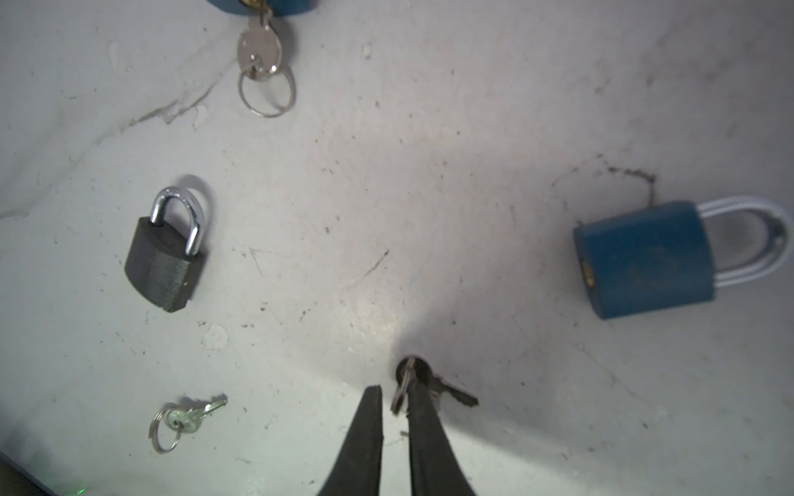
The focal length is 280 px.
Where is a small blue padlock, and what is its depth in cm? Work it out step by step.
Pixel: (646, 261)
Edge pixels: (679, 201), (696, 302)
Size in pixels = √((696 - 679)² + (302 - 201)²) = 102 px
True size ≈ 2.4 cm
Depth = focal length · true size / size in pixels = 280 · 2.4 / 102 = 6.6 cm
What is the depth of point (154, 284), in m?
0.122
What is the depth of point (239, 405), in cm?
13.5
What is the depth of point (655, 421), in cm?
8.4
